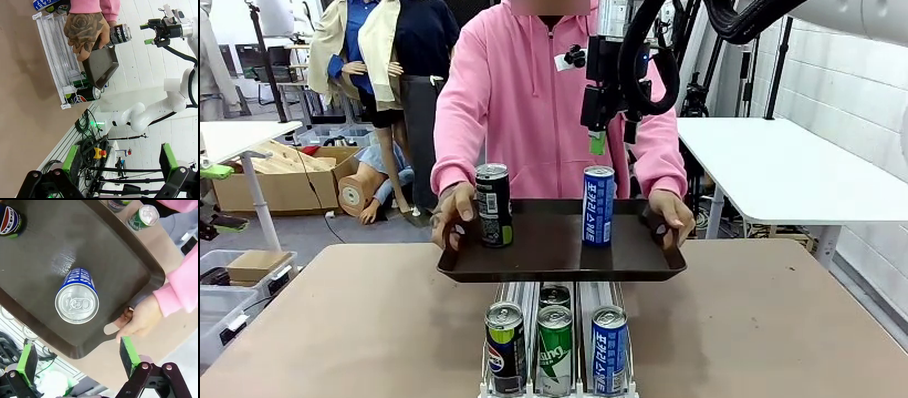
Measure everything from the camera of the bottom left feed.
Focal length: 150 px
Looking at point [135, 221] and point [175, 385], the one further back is point [135, 221].
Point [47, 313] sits 13.4 in from the camera.
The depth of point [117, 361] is 23.0 in.
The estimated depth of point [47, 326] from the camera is 14.0 in.
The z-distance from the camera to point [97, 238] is 11.1 in.
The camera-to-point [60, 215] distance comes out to 10.1 in.
